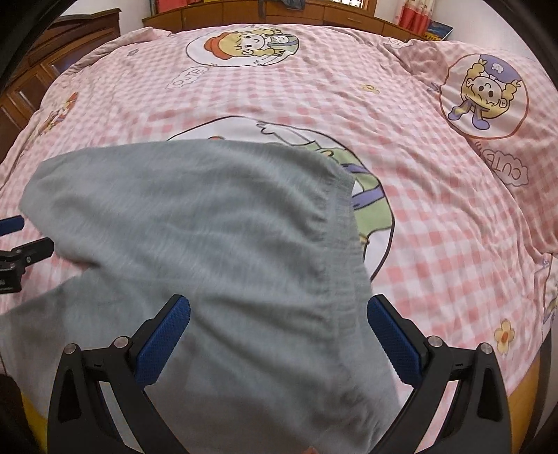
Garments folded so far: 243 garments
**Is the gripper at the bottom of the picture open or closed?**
The gripper is open, with its two jaws spread apart.

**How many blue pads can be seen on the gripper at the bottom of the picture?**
Two blue pads

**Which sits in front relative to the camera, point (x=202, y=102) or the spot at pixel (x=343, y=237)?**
The closer one is the spot at pixel (x=343, y=237).

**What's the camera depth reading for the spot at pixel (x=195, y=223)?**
Close to 191 mm.

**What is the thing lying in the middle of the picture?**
It is a piece of gray fabric, partly folded over.

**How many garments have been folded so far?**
243 garments

